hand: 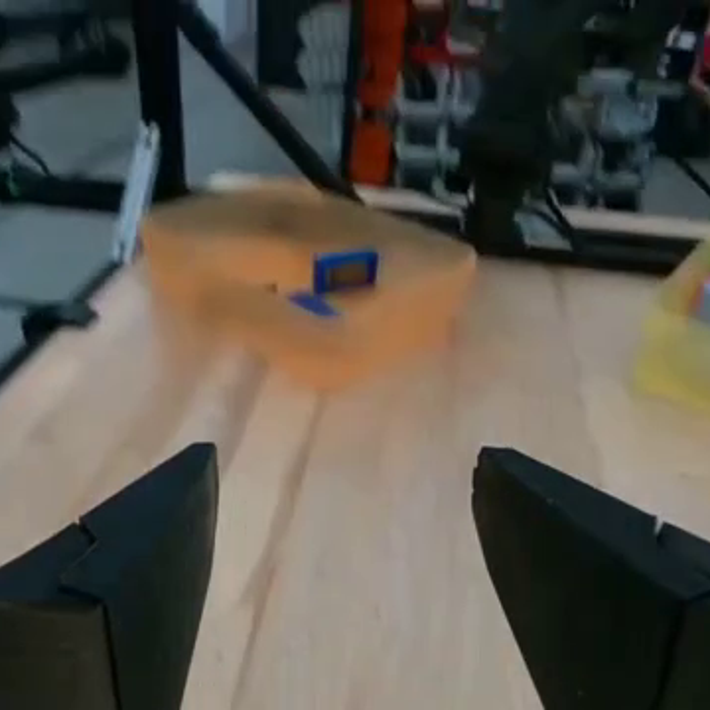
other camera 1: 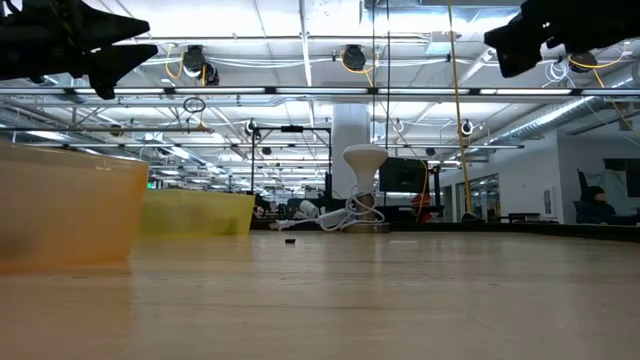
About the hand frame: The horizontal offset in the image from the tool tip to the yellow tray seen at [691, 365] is 282mm right.
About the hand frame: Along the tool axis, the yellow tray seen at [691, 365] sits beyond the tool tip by 326mm.
